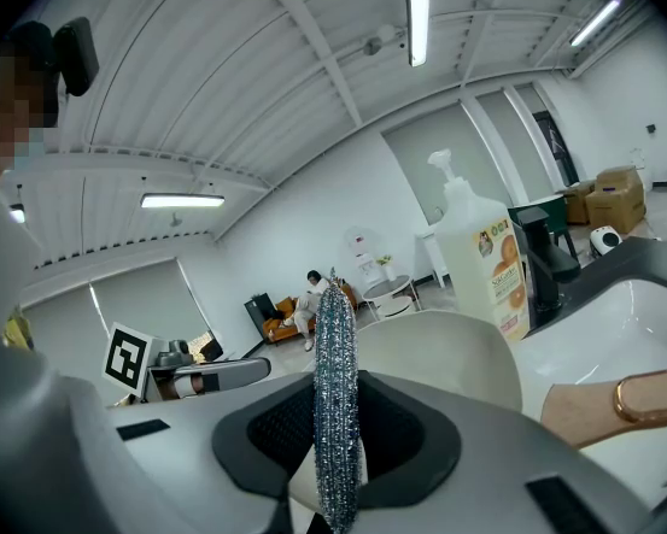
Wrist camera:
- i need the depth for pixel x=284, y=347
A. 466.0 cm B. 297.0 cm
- B.
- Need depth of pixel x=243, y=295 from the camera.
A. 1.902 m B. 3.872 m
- B.
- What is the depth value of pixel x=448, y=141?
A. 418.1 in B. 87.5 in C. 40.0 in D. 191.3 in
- B.
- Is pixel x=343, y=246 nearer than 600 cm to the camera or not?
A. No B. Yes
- B.
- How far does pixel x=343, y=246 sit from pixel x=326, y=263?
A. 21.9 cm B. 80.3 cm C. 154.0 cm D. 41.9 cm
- D.
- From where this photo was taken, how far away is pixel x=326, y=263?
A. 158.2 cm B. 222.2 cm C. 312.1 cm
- C.
